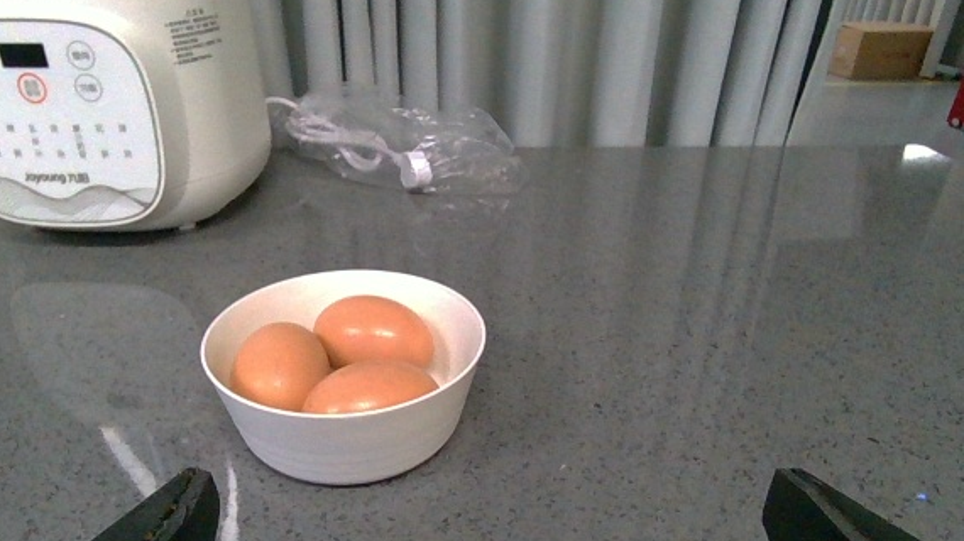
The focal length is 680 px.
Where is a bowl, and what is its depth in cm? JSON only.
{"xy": [361, 447], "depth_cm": 25.1}
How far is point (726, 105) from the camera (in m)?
0.72
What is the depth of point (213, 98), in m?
0.47
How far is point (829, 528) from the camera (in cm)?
8.4
